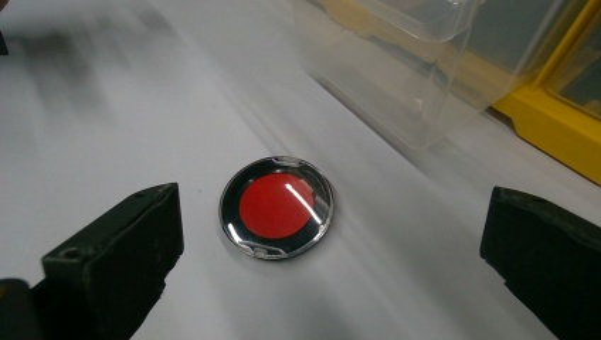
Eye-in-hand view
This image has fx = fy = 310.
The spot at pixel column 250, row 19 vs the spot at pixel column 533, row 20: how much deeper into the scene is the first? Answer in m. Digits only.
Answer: 0.163
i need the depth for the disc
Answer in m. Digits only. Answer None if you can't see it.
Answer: 0.167
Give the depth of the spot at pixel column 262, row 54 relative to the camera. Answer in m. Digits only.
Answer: 0.264
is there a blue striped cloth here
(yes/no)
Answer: No.
